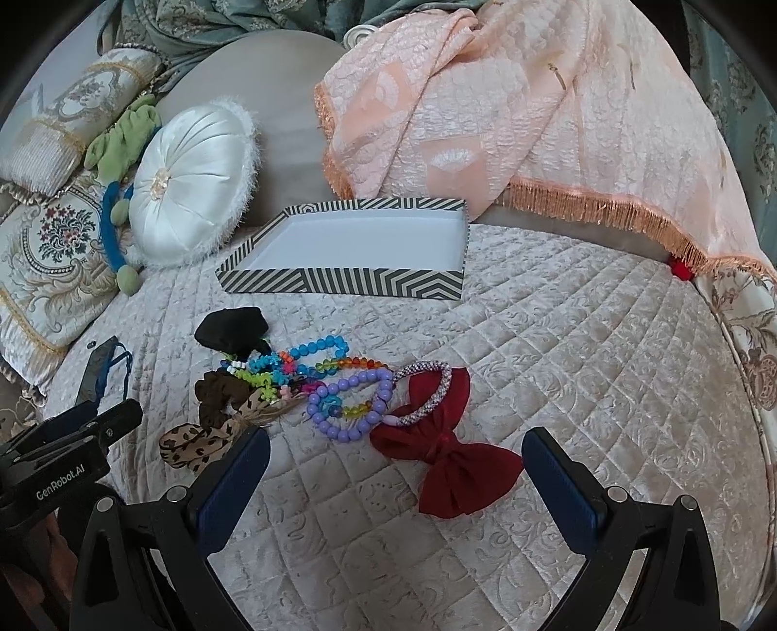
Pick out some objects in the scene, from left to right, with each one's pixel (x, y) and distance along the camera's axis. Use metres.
- leopard print bow: [193, 446]; 0.174 m
- round white pillow: [194, 179]; 0.400 m
- brown scrunchie: [219, 389]; 0.228 m
- blue bead bracelet: [342, 347]; 0.273 m
- purple bead bracelet: [358, 428]; 0.204 m
- striped box lid: [404, 283]; 0.309 m
- red bow: [461, 478]; 0.164 m

